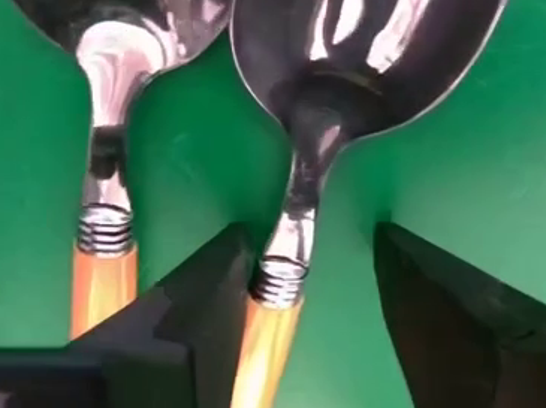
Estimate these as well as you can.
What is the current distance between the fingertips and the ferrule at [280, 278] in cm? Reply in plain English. Distance from the claw tips to the ferrule at [280, 278] is estimated at 1.4 cm.
